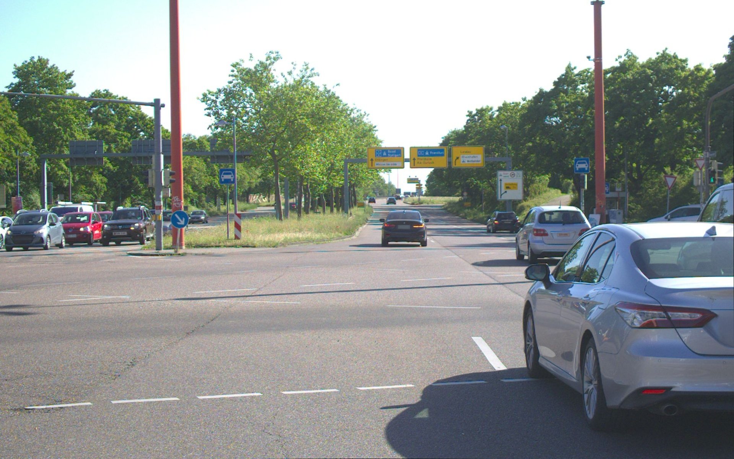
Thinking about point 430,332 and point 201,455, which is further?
point 430,332

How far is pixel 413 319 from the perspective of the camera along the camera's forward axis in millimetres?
18018

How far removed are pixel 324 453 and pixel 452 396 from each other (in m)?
2.77

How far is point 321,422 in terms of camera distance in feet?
31.6

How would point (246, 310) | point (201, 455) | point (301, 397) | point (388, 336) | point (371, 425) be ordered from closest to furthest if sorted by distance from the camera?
point (201, 455)
point (371, 425)
point (301, 397)
point (388, 336)
point (246, 310)

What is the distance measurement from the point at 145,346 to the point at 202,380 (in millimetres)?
2916

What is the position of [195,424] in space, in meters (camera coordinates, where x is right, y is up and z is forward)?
(-1.22, -1.44, 9.48)

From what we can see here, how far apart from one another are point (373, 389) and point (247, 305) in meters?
9.23

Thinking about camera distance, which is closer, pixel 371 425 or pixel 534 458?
pixel 534 458

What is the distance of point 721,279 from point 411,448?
2293mm

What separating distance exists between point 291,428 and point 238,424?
16.8 inches

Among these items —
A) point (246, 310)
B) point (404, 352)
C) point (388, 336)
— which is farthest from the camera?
point (246, 310)

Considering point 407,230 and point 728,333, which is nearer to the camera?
point 728,333

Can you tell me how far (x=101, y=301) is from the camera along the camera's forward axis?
21.0 m

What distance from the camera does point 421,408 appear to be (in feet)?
33.8

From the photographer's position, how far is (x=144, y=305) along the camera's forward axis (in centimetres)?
2039

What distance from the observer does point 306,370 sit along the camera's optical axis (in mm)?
12474

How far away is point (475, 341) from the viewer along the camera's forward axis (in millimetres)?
15210

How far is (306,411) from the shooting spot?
33.6 ft

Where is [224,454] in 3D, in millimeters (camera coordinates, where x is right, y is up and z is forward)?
(-892, -1457, 8355)

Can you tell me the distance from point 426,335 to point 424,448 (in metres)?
7.36

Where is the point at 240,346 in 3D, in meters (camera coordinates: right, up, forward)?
(-1.37, -1.34, 14.54)

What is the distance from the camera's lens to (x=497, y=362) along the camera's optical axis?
1322 cm
